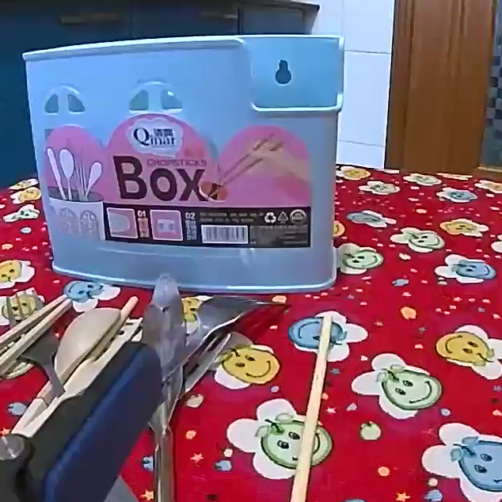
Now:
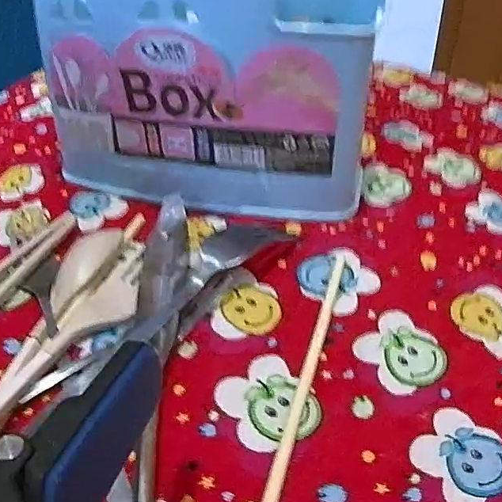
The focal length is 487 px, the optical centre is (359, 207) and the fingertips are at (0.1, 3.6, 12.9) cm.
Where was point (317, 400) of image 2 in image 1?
[325, 430]
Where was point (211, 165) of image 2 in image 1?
[198, 245]
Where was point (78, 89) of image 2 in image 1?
[71, 179]
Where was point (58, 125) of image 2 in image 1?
[50, 218]
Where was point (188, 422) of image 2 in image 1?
[203, 460]
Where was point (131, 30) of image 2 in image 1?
[122, 118]
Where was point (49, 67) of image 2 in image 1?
[42, 160]
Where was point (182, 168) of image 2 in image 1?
[171, 250]
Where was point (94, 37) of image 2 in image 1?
[87, 127]
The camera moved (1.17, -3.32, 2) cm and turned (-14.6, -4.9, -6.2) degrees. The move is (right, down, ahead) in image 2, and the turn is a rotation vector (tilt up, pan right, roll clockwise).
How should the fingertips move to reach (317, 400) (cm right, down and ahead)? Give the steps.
Same point in image 1: (325, 430)
Lens distortion: large, but it mostly cancels out here
Corrected for the turn = (325, 430) rotated by (14.6, 4.9, 6.2) degrees = (352, 290)
Disparity in y = 290 - 400 = -110 px
Pixels from centre = 290 - 207 = 83 px
Depth = (focal length · move down - pixels from centre · move ahead) / disparity = (487 · (-3.32) - 83 · 2) / (-110) = (-1616.84 - 166) / (-110) = -1782.84 / (-110) = 16.2 cm
Right of the camera ≈ -1.5 cm
Down from the camera ≈ 6.9 cm
From the fingertips = (right, down, depth) - fingertips = (-1.5, 6.9, 16.2) - (0.1, 3.6, 12.9) = (-1.6, 3.3, 3.3) cm
Between the fingers? no
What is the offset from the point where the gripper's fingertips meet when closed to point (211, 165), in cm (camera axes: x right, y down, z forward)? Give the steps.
Same point in image 1: (198, 245)
Lens distortion: small
Corrected for the turn = (198, 245) rotated by (14.6, 4.9, 6.2) degrees = (244, 105)
Disparity in y = 105 - 165 = -60 px
Pixels from centre = 105 - 207 = -102 px
Depth = (focal length · move down - pixels from centre · move ahead) / disparity = (487 · (-3.32) - (-102) · 2) / (-60) = (-1616.84 - (-204)) / (-60) = -1412.84 / (-60) = 23.5 cm
Right of the camera ≈ -7.4 cm
Down from the camera ≈ -2.1 cm
From the fingertips = (right, down, depth) - fingertips = (-7.4, -2.1, 23.5) - (0.1, 3.6, 12.9) = (-7.5, -5.7, 10.6) cm
Between the fingers? no
